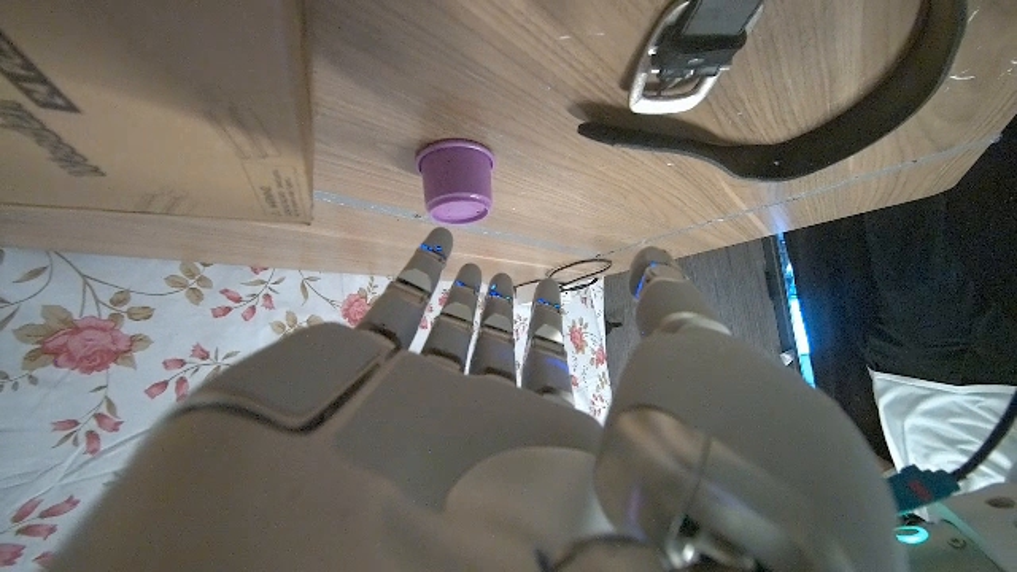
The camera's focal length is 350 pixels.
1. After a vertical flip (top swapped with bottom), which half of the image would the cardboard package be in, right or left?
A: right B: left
B
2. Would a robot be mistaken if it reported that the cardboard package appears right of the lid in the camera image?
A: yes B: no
A
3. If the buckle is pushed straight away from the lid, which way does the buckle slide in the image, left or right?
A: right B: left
A
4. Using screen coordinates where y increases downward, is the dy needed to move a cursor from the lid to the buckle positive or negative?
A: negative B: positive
A
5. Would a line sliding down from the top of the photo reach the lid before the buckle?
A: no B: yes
A
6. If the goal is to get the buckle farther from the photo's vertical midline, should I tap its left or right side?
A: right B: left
B
